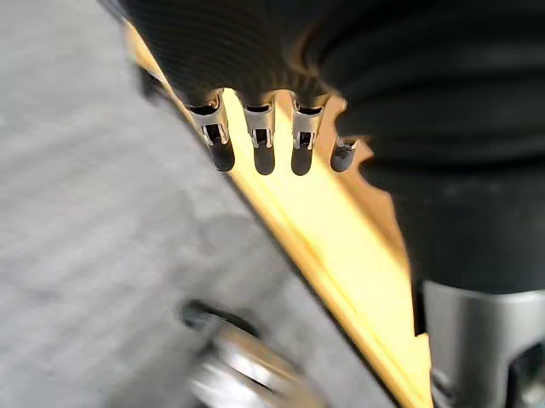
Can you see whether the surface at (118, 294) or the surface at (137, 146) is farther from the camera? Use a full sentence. Checking the surface at (118, 294) against the surface at (137, 146), the farther from the camera turns out to be the surface at (137, 146).
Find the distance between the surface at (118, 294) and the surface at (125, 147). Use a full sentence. In the real scene, the surface at (118, 294) and the surface at (125, 147) are separated by 0.326 m, point to point.
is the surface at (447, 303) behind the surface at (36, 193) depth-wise No
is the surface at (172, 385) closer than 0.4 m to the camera No
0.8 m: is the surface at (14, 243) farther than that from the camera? No
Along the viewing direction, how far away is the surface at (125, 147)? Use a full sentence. In camera coordinates, the surface at (125, 147) has a depth of 0.592 m.
